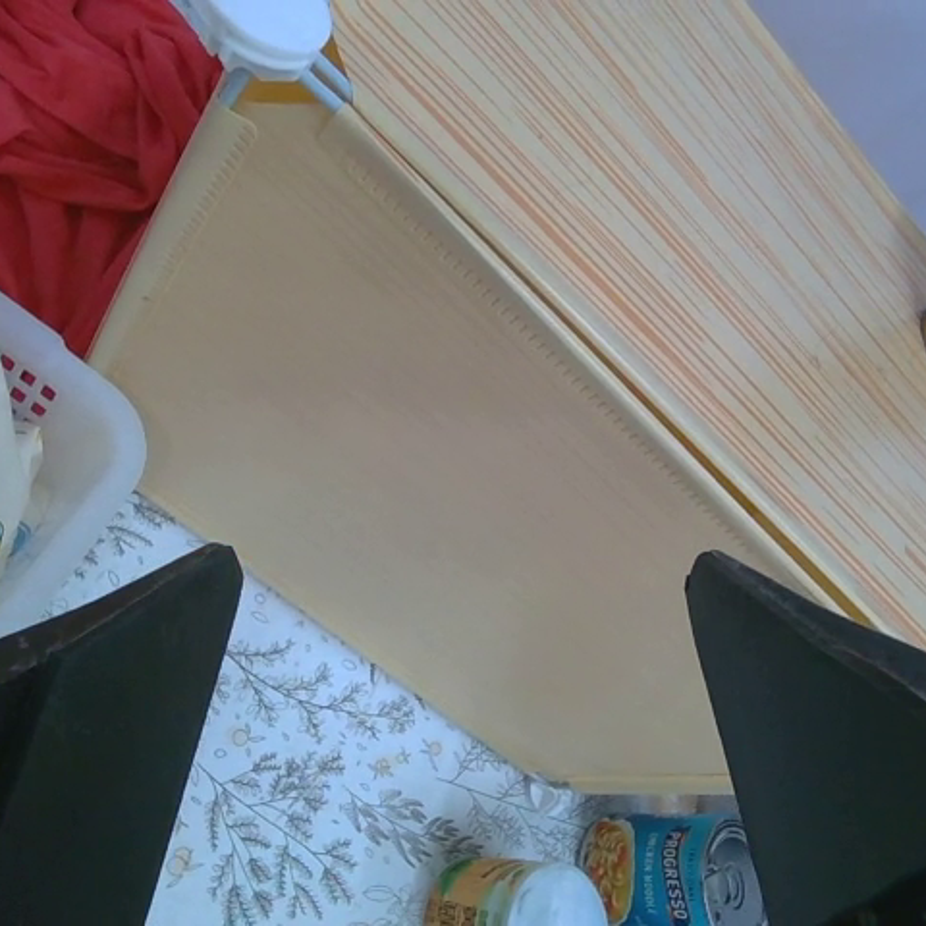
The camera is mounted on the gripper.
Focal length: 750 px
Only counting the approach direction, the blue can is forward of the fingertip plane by 0.03m.
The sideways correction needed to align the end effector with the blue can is 0.12m to the right.
